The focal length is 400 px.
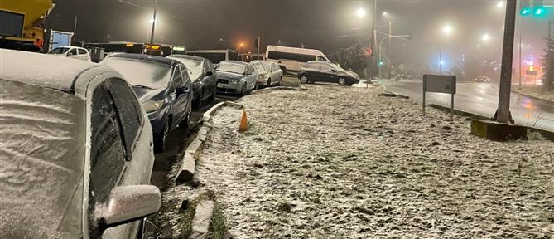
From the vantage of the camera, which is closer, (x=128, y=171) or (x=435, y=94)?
(x=128, y=171)

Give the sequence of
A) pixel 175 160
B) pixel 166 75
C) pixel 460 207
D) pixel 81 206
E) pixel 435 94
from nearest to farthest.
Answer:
pixel 81 206 < pixel 460 207 < pixel 175 160 < pixel 166 75 < pixel 435 94

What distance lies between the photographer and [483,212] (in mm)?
4250

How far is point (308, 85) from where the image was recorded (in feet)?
78.9

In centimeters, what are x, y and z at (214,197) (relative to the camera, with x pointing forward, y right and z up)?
(446, -69, -86)

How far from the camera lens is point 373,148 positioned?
24.2ft

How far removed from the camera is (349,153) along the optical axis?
699cm

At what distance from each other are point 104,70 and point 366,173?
4.02m

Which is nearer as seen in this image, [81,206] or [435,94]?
[81,206]

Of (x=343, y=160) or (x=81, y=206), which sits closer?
(x=81, y=206)

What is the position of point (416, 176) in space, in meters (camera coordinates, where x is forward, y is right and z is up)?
(5.60, 1.93, -0.79)

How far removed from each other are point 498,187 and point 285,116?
668 cm

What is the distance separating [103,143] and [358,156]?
5.15m

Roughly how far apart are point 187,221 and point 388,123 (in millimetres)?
7703

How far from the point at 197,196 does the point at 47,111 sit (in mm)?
2625

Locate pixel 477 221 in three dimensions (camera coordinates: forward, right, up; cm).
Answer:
(403, 200, -101)

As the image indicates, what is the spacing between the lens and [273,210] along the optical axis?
4.24 meters

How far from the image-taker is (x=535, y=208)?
436cm

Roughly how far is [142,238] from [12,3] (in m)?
15.0

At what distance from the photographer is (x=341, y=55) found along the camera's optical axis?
237ft

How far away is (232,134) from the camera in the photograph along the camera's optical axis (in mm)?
8359

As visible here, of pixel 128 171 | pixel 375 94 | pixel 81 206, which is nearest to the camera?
pixel 81 206

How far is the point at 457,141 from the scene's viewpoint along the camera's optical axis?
8.07 meters
